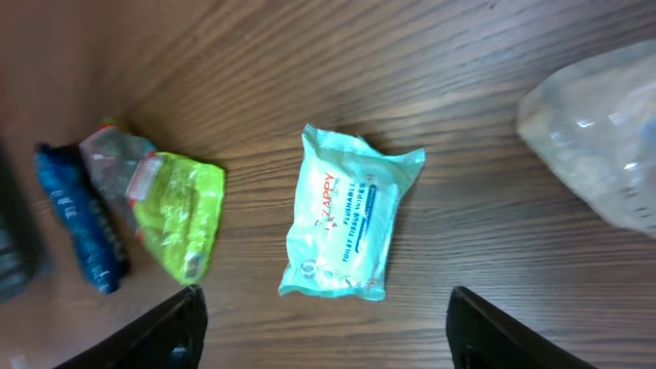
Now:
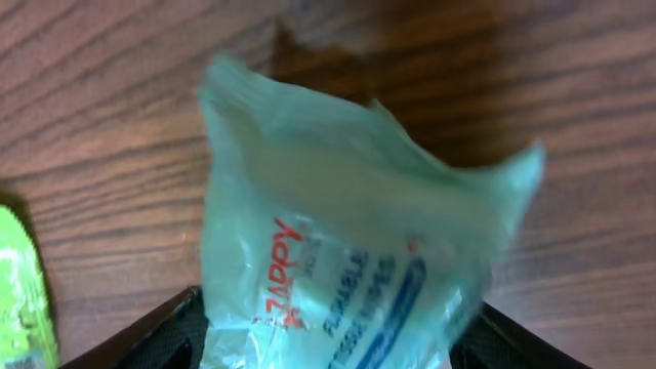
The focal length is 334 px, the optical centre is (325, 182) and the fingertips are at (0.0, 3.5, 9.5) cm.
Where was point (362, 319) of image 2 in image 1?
[356, 209]
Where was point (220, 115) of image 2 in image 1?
[307, 140]
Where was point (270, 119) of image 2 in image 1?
[322, 142]
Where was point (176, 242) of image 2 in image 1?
[287, 197]
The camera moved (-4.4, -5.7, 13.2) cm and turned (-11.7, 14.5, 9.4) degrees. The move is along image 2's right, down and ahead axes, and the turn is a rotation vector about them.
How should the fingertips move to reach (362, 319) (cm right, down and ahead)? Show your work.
Match in image 1: (356, 209)
Lens distortion: small
With the camera's turn undone = (356, 209) rotated by (11.7, -14.5, -9.4) degrees = (269, 142)
Shift in y = 142 − 319 = -177 px
Pixels from centre = 142 − 182 = -40 px
Depth = (focal length × move down − pixels from centre × move ahead) ÷ shift = (334 × (-5.7) − (-40) × 13.2) ÷ (-177) = (-1903.8 − (-528)) ÷ (-177) = -1375.8 ÷ (-177) = 7.8 cm
Right of the camera = (x − centre x) × depth ÷ focal length = (362 − 325) × 7.8 ÷ 334 = 0.9 cm
Down from the camera = (y − centre y) × depth ÷ focal length = (319 − 182) × 7.8 ÷ 334 = 3.2 cm
Offset = (right, down, depth) − fingertips = (0.9, 3.2, 7.8) − (0.0, 3.5, 9.5) = (0.9, -0.3, -1.7) cm
Between the fingers? yes
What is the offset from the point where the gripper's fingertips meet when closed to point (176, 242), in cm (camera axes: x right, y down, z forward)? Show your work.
Match in image 1: (287, 197)
Lens distortion: small
With the camera's turn undone = (287, 197) rotated by (11.7, -14.5, -9.4) degrees = (193, 141)
Shift in y = 141 − 242 = -101 px
Pixels from centre = 141 − 182 = -41 px
Depth = (focal length × move down − pixels from centre × move ahead) ÷ shift = (334 × (-5.7) − (-41) × 13.2) ÷ (-101) = (-1903.8 − (-541.2)) ÷ (-101) = -1362.6 ÷ (-101) = 13.5 cm
Right of the camera = (x − centre x) × depth ÷ focal length = (176 − 325) × 13.5 ÷ 334 = -6.0 cm
Down from the camera = (y − centre y) × depth ÷ focal length = (242 − 182) × 13.5 ÷ 334 = 2.4 cm
Offset = (right, down, depth) − fingertips = (-6.0, 2.4, 13.5) − (0.0, 3.5, 9.5) = (-6.0, -1.1, 4.0) cm
Between the fingers? no
